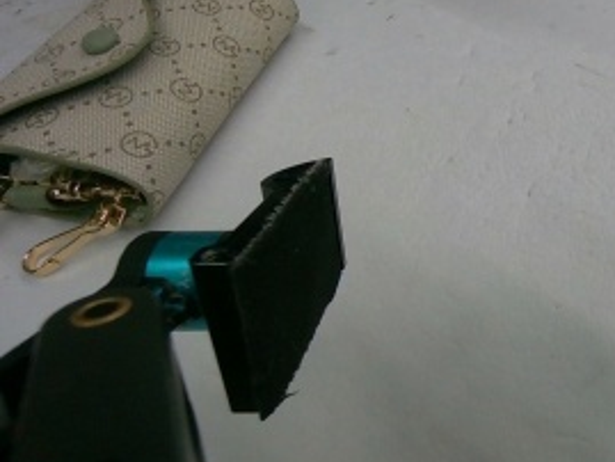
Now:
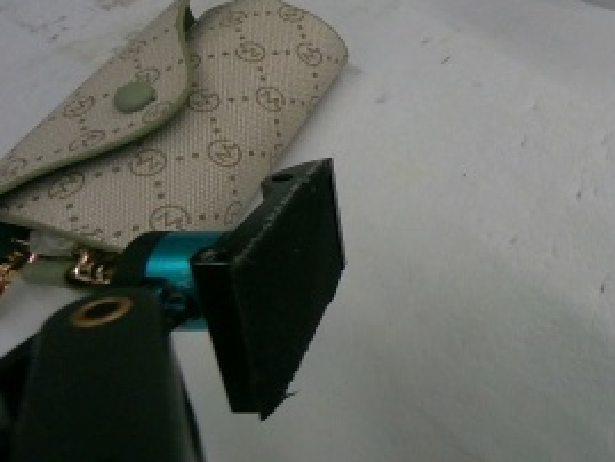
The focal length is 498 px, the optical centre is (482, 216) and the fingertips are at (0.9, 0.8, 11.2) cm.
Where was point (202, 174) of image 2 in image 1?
[166, 107]
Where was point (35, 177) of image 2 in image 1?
[11, 110]
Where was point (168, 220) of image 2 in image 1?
[137, 144]
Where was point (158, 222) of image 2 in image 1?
[129, 145]
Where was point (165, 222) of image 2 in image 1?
[135, 145]
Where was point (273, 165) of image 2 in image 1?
[232, 107]
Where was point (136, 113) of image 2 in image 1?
[102, 54]
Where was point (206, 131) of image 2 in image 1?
[169, 71]
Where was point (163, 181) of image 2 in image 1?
[131, 112]
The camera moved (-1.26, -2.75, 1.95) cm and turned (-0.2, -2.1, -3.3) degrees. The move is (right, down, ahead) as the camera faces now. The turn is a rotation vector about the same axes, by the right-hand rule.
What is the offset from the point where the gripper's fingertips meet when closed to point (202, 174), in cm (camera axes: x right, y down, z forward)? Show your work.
Match in image 1: (166, 107)
Lens distortion: small
Corrected for the turn = (166, 107) rotated by (0.2, 2.1, 3.3) degrees = (197, 90)
Shift in y = 90 - 174 = -84 px
Pixels from centre = 90 - 216 = -126 px
Depth = (focal length * move down - pixels from centre * move ahead) / shift = (498 * (-2.75) - (-126) * 1.95) / (-84) = (-1369.5 - (-245.7)) / (-84) = -1123.8 / (-84) = 13.4 cm
Right of the camera = (x - centre x) * depth / focal length = (202 - 482) * 13.4 / 498 = -7.5 cm
Down from the camera = (y - centre y) * depth / focal length = (174 - 216) * 13.4 / 498 = -1.1 cm
Offset = (right, down, depth) - fingertips = (-7.5, -1.1, 13.4) - (0.9, 0.8, 11.2) = (-8.4, -1.9, 2.2) cm
Between the fingers? no
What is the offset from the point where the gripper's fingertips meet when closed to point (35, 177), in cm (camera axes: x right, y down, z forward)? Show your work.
Match in image 1: (11, 110)
Lens distortion: small
Corrected for the turn = (11, 110) rotated by (0.2, 2.1, 3.3) degrees = (51, 86)
Shift in y = 86 - 177 = -91 px
Pixels from centre = 86 - 216 = -130 px
Depth = (focal length * move down - pixels from centre * move ahead) / shift = (498 * (-2.75) - (-130) * 1.95) / (-91) = (-1369.5 - (-253.5)) / (-91) = -1116 / (-91) = 12.3 cm
Right of the camera: about -11.2 cm
Down from the camera: about -1.0 cm
Offset = (right, down, depth) - fingertips = (-11.2, -1.0, 12.3) - (0.9, 0.8, 11.2) = (-12.1, -1.8, 1.1) cm
Between the fingers? no
